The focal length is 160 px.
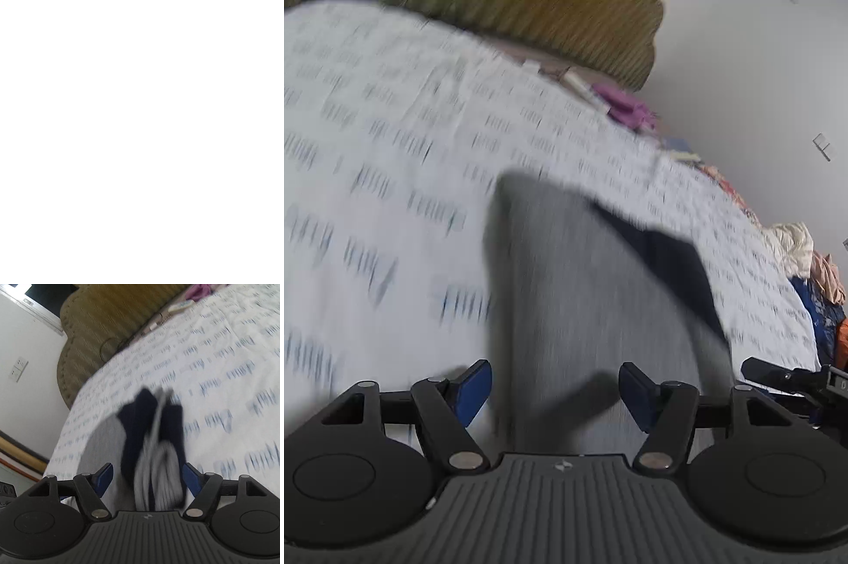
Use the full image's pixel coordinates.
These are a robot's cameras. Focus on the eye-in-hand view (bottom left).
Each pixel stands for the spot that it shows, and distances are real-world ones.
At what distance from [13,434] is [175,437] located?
1239mm

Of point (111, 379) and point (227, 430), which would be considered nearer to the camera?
point (227, 430)

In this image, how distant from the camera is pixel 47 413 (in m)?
1.006

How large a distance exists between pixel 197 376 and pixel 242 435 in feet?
0.452

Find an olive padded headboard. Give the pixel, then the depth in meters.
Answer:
[111, 320], 0.917 meters

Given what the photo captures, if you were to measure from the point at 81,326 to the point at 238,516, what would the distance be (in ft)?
3.762

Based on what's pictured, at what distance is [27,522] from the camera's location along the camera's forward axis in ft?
0.138

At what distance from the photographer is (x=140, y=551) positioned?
0.039 meters

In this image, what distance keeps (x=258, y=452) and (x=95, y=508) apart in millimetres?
143

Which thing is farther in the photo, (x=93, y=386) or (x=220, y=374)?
(x=93, y=386)

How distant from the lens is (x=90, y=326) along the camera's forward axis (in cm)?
88.8

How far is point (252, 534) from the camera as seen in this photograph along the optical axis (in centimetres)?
3.6

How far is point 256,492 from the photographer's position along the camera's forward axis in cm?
6.6

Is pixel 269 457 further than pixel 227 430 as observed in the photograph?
No

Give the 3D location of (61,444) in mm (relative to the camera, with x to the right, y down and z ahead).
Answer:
(-341, 87, 633)

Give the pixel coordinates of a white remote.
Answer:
(180,305)

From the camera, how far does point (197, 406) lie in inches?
8.32

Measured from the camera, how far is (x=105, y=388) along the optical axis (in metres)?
0.566

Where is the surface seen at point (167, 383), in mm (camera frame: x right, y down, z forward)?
(52, -77, 296)

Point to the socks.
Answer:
[158, 443]
